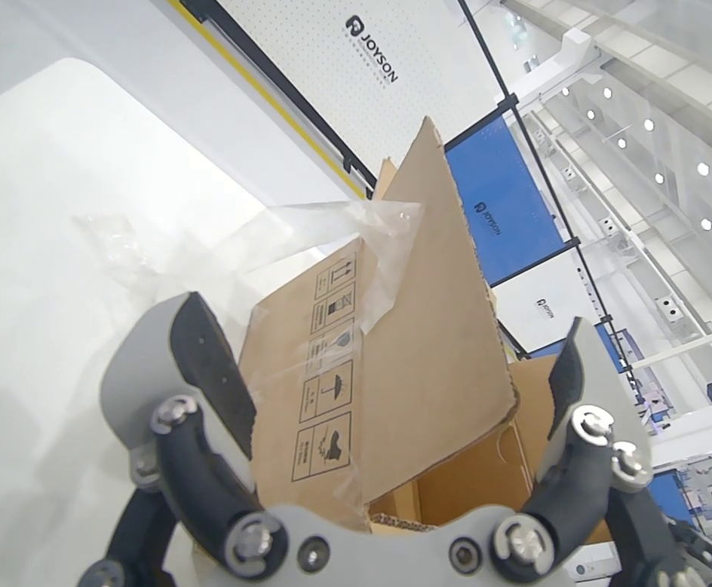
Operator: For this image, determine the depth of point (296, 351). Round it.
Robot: 0.3 m
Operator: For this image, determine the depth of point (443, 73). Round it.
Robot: 2.1 m
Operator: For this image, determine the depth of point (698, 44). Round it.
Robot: 3.8 m
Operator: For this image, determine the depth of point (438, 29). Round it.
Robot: 1.9 m
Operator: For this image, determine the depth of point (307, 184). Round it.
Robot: 2.0 m
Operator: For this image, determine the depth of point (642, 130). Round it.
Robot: 5.1 m
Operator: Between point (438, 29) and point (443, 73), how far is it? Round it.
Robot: 0.2 m
